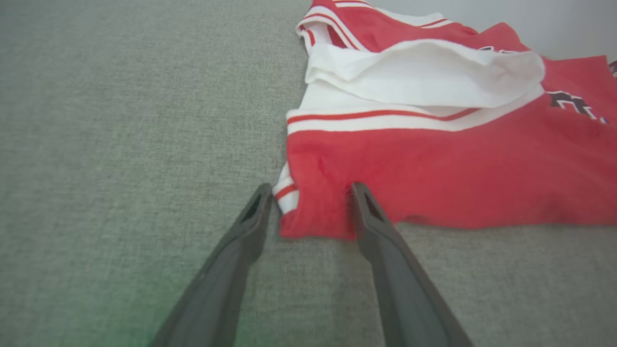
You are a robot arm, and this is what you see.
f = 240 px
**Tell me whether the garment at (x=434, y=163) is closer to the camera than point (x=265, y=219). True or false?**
False

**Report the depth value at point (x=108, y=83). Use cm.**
About 12.4 cm

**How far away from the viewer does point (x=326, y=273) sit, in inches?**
About 3.8 in

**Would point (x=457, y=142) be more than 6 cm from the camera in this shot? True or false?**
True

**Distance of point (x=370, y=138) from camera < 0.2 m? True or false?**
True

